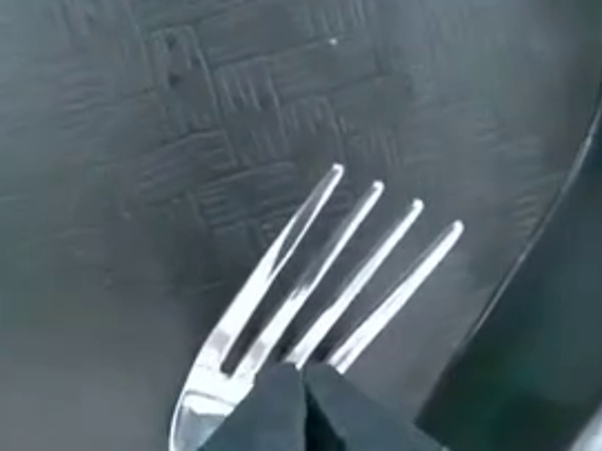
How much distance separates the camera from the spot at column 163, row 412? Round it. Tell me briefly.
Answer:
The depth is 13 cm.
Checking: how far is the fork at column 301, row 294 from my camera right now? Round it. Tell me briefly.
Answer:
Roughly 12 cm.
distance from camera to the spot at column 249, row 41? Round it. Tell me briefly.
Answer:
About 11 cm.
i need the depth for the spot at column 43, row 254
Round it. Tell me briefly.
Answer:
Depth: 11 cm.
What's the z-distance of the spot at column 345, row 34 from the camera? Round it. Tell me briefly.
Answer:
The depth is 11 cm.
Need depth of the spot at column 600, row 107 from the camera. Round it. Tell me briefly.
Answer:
Somewhere near 12 cm.
